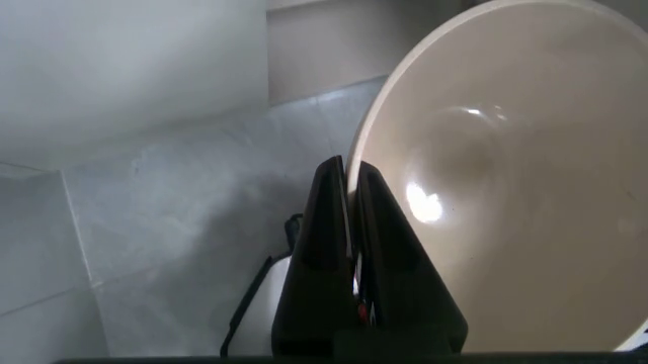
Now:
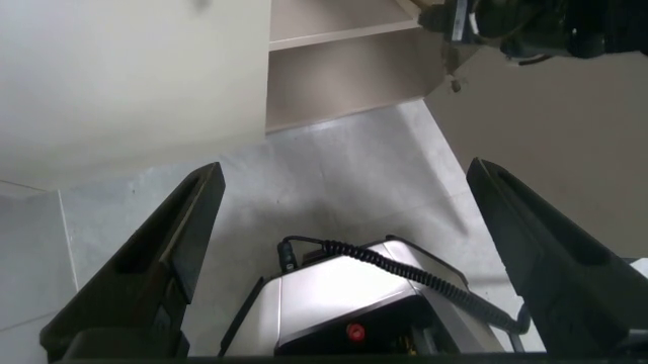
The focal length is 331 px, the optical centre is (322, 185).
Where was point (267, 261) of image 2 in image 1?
[276, 238]
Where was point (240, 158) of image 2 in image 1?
[244, 131]
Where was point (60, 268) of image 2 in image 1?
[68, 248]
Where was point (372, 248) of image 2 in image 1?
hidden
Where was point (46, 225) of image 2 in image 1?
[50, 206]
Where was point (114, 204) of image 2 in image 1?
[118, 183]
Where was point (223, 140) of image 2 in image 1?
[224, 112]
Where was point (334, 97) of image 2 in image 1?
[342, 63]
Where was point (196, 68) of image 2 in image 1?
[185, 31]
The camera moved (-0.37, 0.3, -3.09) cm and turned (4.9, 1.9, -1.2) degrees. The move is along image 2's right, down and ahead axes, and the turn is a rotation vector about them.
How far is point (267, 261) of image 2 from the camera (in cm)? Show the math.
Match in image 1: (276, 238)
Lens distortion: small
Corrected for the turn = (276, 238) rotated by (-4.9, -1.9, 1.2) degrees = (262, 267)
Shift in y = 267 - 261 = 6 px, too small to triangulate
Estimated depth ≈ 72.0 cm
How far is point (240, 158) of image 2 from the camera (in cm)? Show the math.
Match in image 1: (244, 131)
Lens distortion: small
Corrected for the turn = (244, 131) rotated by (-4.9, -1.9, 1.2) degrees = (234, 158)
Shift in x = 234 - 240 = -6 px, too small to triangulate
Estimated depth ≈ 72.9 cm
